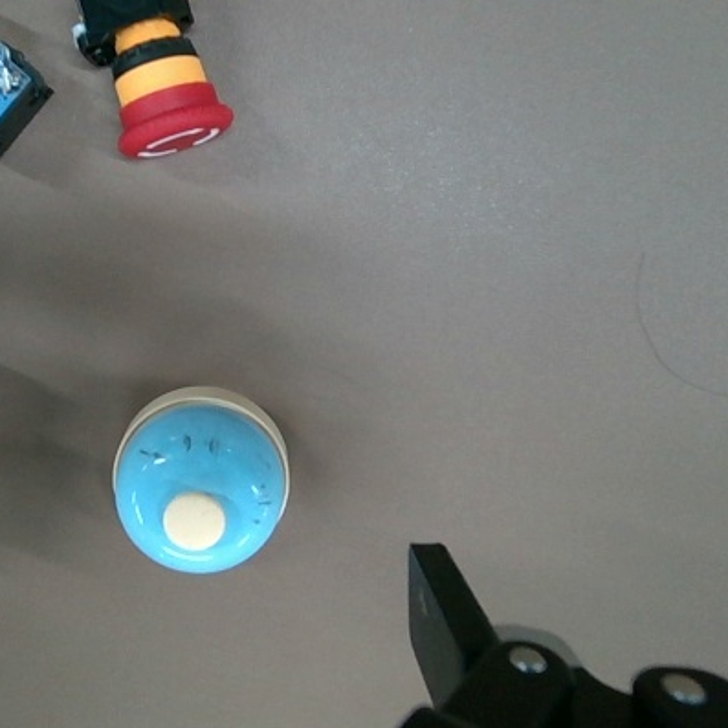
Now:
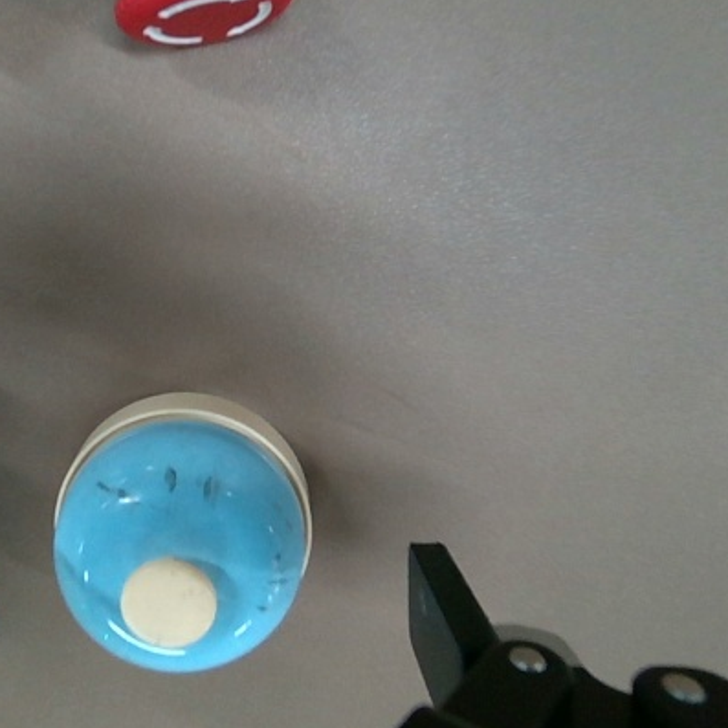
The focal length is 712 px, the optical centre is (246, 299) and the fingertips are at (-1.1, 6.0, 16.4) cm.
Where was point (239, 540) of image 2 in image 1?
[236, 477]
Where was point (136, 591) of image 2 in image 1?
[172, 515]
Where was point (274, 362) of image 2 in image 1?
[251, 359]
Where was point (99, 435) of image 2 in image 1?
[137, 421]
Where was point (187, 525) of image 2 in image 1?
[201, 471]
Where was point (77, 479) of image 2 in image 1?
[126, 451]
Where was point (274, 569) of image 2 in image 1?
[261, 495]
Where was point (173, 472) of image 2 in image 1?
[188, 438]
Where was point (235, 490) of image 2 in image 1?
[231, 446]
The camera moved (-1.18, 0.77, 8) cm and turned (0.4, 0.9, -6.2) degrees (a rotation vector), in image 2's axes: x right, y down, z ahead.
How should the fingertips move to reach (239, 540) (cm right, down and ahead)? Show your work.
Same point in image 1: (236, 477)
Lens distortion: small
With the camera's turn undone = (236, 477) rotated by (-0.4, -0.9, 6.2) degrees = (205, 480)
Shift in y = 480 - 540 = -60 px
Pixels from centre = 480 - 299 = 181 px
Depth = (focal length * move down - pixels from centre * move ahead) / shift = (712 * 0.77 - 181 * 8) / (-60) = (548.24 - 1448) / (-60) = -899.76 / (-60) = 15.0 cm
Right of the camera = (x - centre x) * depth / focal length = (239 - 246) * 15.0 / 712 = -0.1 cm
Down from the camera = (y - centre y) * depth / focal length = (540 - 299) * 15.0 / 712 = 5.1 cm
From the fingertips = (right, down, depth) - fingertips = (-0.1, 5.1, 15.0) - (-1.1, 6.0, 16.4) = (1.0, -0.9, -1.4) cm
Would the fingertips close on that exact spot? maybe
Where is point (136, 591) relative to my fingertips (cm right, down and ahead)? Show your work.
Same point in image 1: (172, 515)
Lens distortion: small
With the camera's turn undone = (172, 515) rotated by (-0.4, -0.9, 6.2) degrees = (137, 511)
Shift in y = 511 - 591 = -80 px
Pixels from centre = 511 - 299 = 212 px
Depth = (focal length * move down - pixels from centre * move ahead) / shift = (712 * 0.77 - 212 * 8) / (-80) = (548.24 - 1696) / (-80) = -1147.76 / (-80) = 14.3 cm
Right of the camera = (x - centre x) * depth / focal length = (136 - 246) * 14.3 / 712 = -2.2 cm
Down from the camera = (y - centre y) * depth / focal length = (591 - 299) * 14.3 / 712 = 5.9 cm
From the fingertips = (right, down, depth) - fingertips = (-2.2, 5.9, 14.3) - (-1.1, 6.0, 16.4) = (-1.1, -0.1, -2.1) cm
Would the fingertips close on that exact spot? yes
